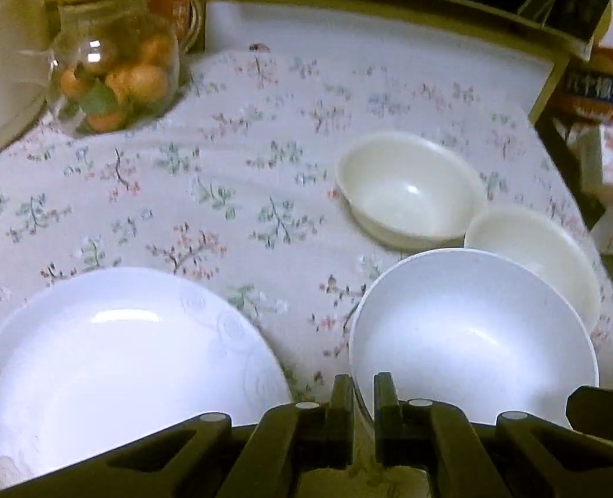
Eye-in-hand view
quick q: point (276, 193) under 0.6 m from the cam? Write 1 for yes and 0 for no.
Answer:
1
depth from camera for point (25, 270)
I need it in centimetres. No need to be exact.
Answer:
27 cm
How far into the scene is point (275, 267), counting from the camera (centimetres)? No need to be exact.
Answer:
30 cm
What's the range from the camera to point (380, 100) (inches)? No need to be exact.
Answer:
18 in
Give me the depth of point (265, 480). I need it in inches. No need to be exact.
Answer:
3 in
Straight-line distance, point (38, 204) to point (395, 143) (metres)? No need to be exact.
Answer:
0.30 m
